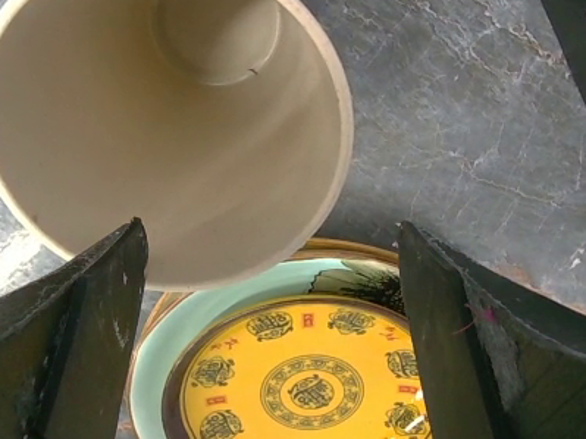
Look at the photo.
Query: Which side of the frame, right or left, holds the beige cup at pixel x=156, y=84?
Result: left
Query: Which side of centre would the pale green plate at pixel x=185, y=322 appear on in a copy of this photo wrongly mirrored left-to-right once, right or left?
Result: right
